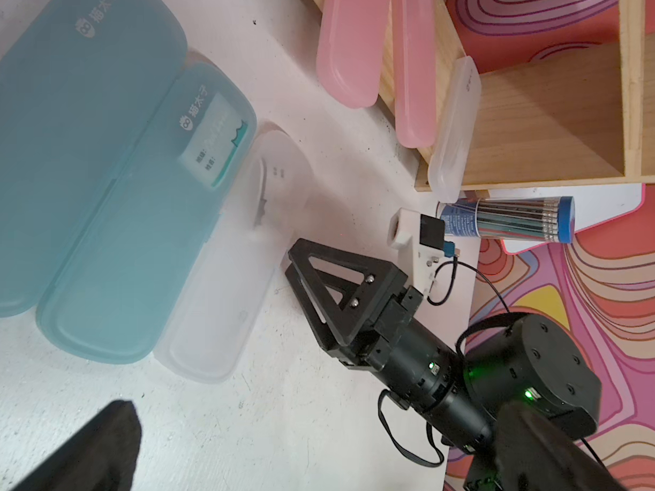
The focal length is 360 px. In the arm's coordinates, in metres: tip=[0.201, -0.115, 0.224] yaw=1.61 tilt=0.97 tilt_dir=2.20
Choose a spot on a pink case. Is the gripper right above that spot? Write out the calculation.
Pink case: at (355, 12)
Spot straight below the gripper: (82, 310)
Gap right in the picture ≈ 0.191 m
Gap up in the picture ≈ 0.227 m
Picture right, in the arm's axes = (cos(yaw), sin(yaw)) = (cos(1.61), sin(1.61)) = (-0.039, 0.999)
Picture up, in the arm's axes = (-sin(yaw), cos(yaw)) = (-0.999, -0.039)
Move = gap right * picture right + gap up * picture up = 0.191 * (-0.039, 0.999) + 0.227 * (-0.999, -0.039) = (-0.234, 0.182) m
New position = tip + move = (0.201, -0.115) + (-0.234, 0.182) = (-0.033, 0.067) m
Length of the move = sqrt((-0.234)^2 + 0.182^2) = 0.296 m
Lined up (within 0.02 m)? 0.296 >= 0.02, so no
